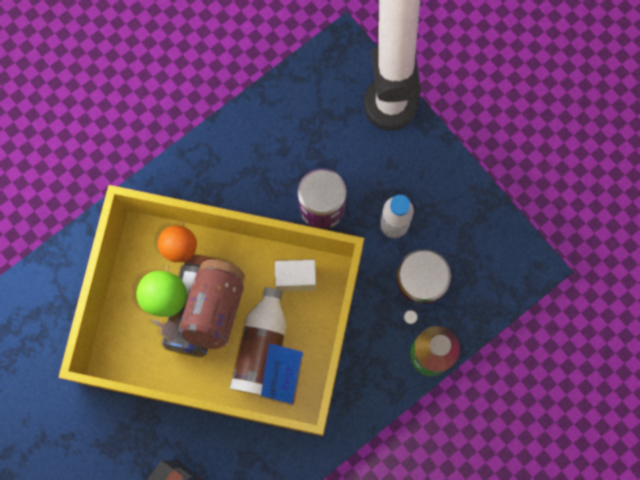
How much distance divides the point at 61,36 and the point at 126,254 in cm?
101.1

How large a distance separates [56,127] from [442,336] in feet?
4.301

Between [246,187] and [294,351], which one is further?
[246,187]

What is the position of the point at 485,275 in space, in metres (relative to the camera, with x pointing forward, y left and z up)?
(1.745, -0.268, -0.057)

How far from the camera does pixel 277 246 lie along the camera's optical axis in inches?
69.08

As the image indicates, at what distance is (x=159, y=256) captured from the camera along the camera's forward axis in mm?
1753

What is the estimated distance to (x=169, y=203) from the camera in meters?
1.650

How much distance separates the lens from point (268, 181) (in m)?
1.780

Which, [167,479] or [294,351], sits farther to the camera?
[294,351]

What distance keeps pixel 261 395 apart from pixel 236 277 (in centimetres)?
18.7

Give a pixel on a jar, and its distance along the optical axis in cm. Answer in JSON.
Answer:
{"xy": [212, 304], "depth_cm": 158.4}

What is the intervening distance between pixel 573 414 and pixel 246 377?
3.326 ft

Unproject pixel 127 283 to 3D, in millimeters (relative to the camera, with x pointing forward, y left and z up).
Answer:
(1744, 312, -70)

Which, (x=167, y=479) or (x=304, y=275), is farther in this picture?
(x=304, y=275)

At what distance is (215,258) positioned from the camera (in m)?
1.752

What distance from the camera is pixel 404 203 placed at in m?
1.625

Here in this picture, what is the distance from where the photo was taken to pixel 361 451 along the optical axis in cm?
237.4

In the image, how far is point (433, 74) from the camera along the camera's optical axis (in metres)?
2.547

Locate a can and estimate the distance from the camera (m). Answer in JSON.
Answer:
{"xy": [322, 198], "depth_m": 1.660}
